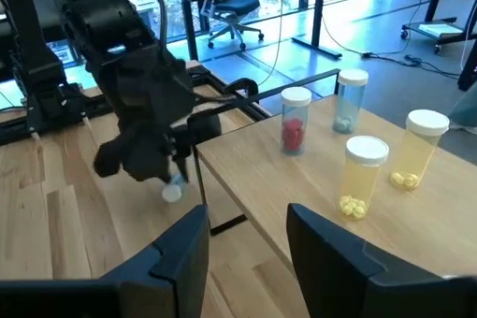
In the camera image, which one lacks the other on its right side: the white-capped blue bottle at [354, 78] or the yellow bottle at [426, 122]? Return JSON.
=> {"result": "the yellow bottle"}
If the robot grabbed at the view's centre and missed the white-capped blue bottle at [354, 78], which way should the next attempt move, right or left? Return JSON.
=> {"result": "right"}
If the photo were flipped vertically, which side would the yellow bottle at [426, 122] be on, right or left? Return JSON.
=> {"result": "right"}
